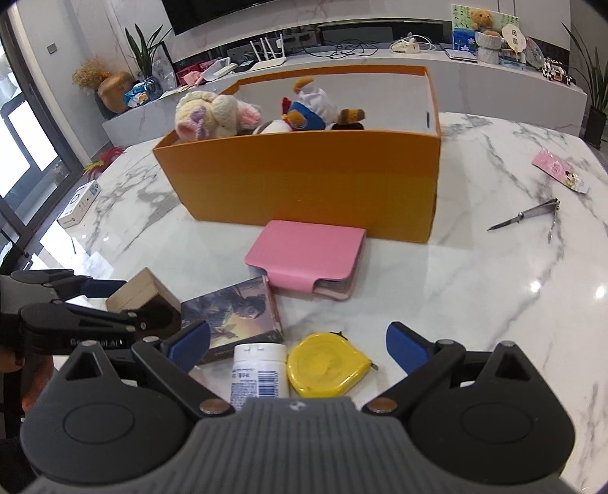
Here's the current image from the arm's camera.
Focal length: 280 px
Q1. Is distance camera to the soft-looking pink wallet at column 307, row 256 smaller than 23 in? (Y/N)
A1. Y

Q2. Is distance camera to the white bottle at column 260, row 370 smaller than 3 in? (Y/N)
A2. N

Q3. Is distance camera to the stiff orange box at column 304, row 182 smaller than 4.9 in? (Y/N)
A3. N

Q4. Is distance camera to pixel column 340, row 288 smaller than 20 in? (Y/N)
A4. Y

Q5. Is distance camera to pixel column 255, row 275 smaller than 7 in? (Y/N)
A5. N

